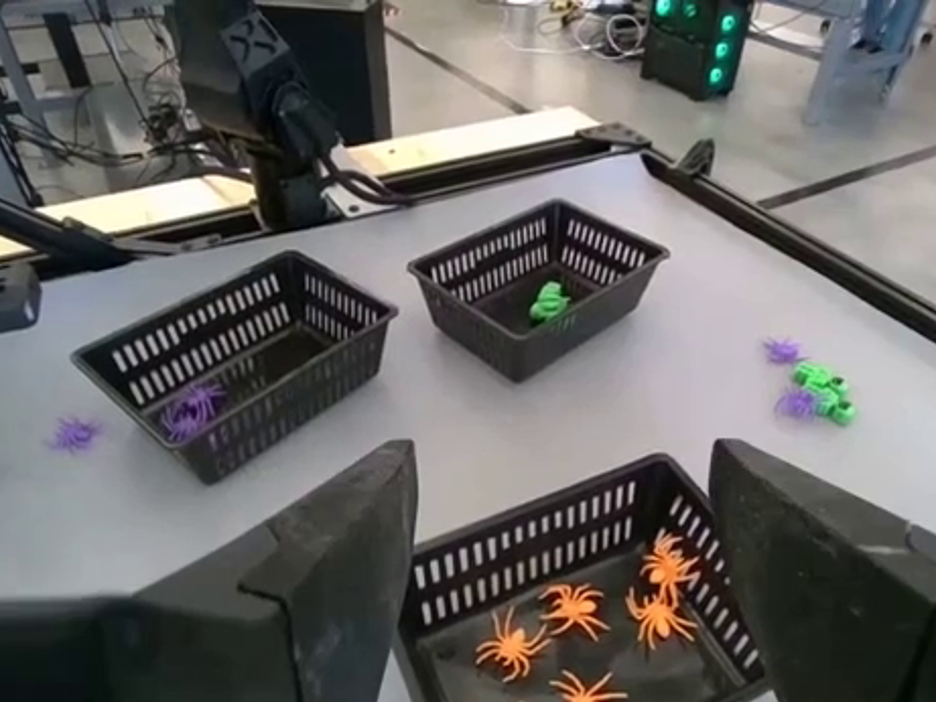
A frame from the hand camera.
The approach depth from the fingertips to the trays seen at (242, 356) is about 328 millimeters.
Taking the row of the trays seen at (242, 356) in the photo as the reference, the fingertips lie below it.
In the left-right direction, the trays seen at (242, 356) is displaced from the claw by 191 millimeters left.
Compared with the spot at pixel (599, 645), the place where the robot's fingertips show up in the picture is higher.
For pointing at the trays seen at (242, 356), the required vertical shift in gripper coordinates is down.
